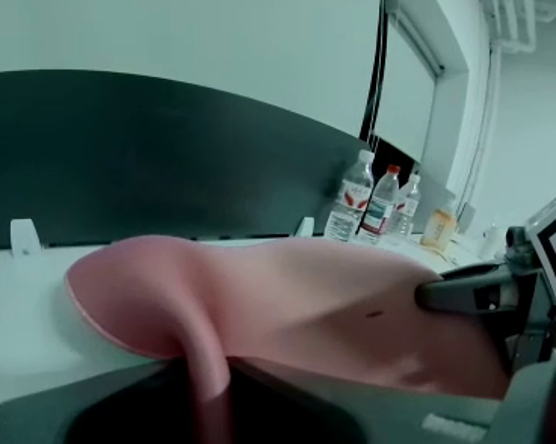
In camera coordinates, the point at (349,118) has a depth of 807 millimetres.
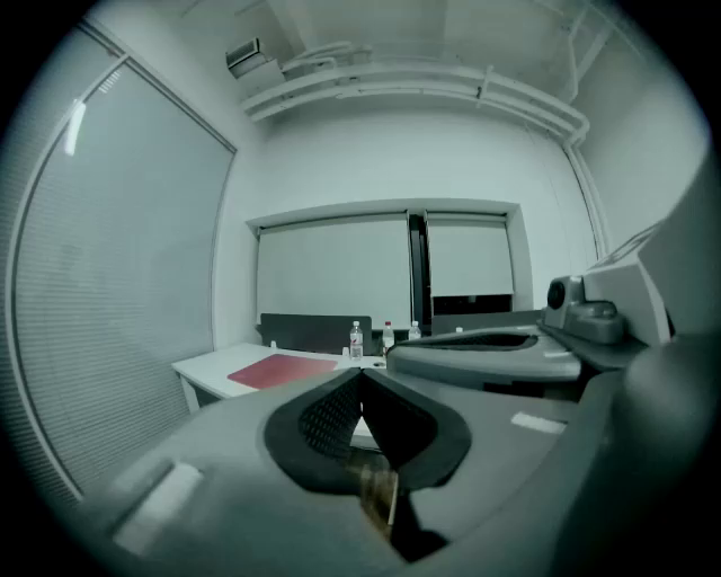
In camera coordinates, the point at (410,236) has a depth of 1222 millimetres.
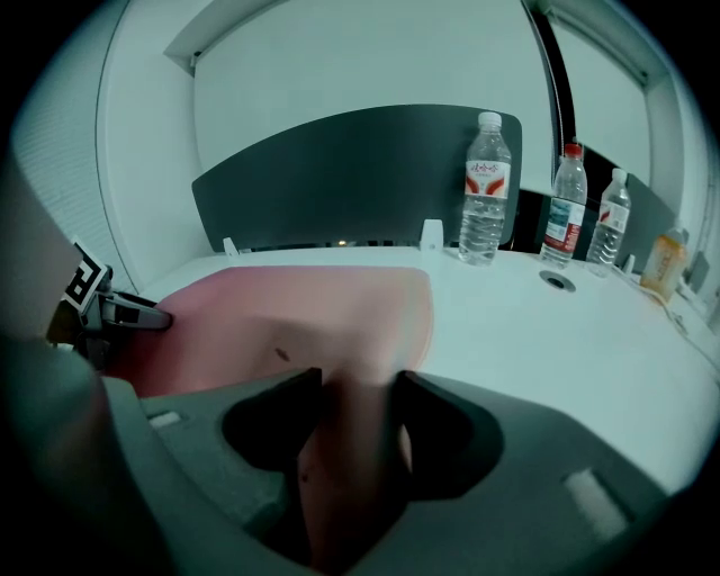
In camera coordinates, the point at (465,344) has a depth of 129 millimetres.
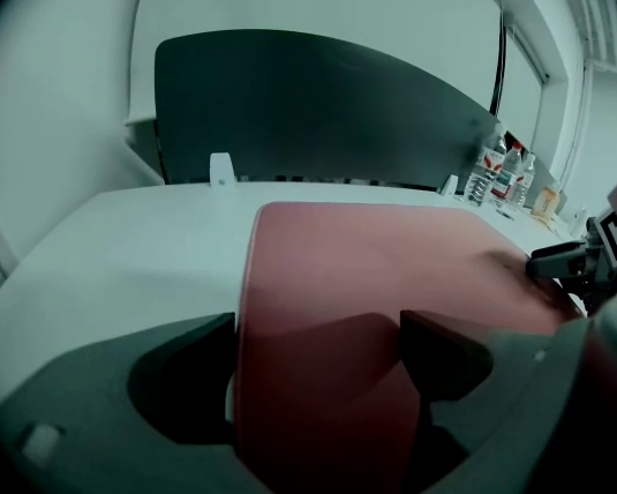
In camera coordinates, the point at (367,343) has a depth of 102 millimetres.
